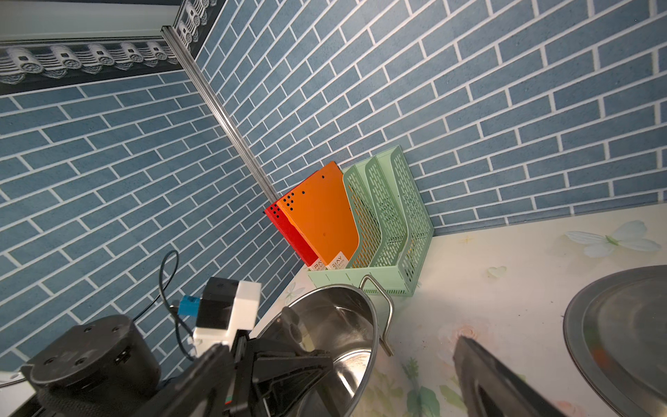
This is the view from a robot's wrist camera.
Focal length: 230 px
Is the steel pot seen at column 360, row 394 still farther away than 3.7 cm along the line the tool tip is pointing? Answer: yes
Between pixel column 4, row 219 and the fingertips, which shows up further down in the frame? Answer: the fingertips
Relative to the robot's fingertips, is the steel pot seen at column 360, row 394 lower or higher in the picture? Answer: lower
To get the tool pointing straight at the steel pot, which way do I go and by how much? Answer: 2.5 cm to the right and 20.2 cm down
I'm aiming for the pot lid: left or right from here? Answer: right
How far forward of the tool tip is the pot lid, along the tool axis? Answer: 14.2 cm
